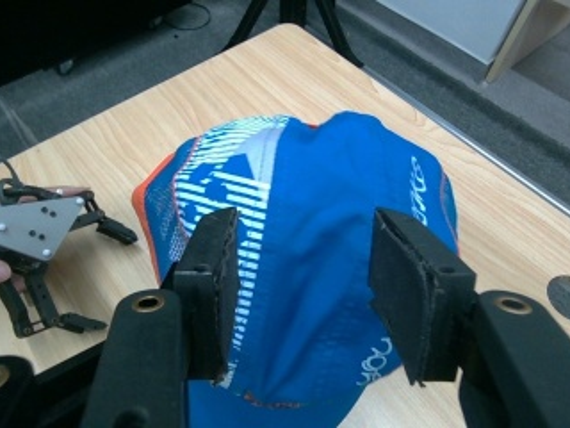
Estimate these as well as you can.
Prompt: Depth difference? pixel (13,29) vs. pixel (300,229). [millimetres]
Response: 1067

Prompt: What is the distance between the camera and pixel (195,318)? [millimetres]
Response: 73

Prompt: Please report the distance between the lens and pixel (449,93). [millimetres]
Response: 1437

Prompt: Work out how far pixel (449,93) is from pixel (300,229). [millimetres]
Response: 1489

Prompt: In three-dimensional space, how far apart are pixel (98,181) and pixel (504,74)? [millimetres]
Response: 1556

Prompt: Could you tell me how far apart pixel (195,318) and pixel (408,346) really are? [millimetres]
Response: 44

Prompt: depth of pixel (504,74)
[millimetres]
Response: 1492

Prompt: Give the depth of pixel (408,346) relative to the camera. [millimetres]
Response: 81

